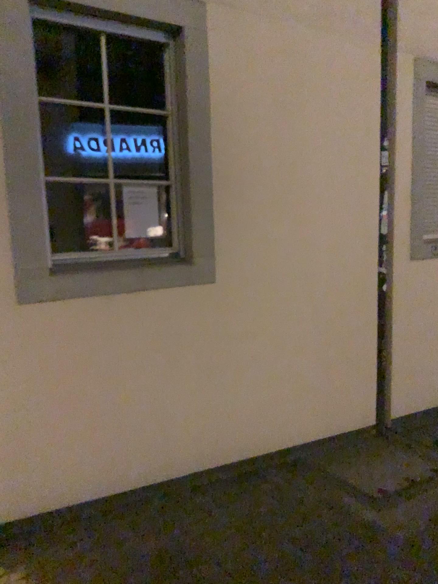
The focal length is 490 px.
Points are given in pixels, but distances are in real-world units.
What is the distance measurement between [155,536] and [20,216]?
1.65 meters

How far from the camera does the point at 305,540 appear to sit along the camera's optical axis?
2.39m

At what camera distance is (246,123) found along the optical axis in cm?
292

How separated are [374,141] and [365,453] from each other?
7.41 ft

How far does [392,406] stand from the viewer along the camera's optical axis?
3.99m

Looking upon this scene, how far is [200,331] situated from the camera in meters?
2.86

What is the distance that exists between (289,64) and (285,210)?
90 centimetres

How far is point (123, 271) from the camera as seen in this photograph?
101 inches

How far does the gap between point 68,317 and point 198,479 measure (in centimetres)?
130

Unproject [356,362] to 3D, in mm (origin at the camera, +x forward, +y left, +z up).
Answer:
(3689, -1041, -583)

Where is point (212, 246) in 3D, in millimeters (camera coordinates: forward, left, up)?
(2852, 34, 229)

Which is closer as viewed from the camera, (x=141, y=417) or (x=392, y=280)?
(x=141, y=417)

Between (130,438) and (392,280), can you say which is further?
(392,280)

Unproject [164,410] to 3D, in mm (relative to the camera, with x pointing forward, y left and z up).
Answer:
(2764, 304, -708)

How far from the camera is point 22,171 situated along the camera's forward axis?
222 centimetres

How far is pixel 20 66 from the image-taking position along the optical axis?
2199 mm

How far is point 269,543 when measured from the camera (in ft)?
7.73

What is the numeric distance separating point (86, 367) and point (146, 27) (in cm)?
180

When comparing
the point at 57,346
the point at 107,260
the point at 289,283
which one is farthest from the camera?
the point at 289,283

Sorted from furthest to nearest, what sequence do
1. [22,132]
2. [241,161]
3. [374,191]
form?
[374,191]
[241,161]
[22,132]

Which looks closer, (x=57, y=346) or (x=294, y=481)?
(x=57, y=346)

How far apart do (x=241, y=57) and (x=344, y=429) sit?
8.81ft

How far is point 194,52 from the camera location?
8.69 ft
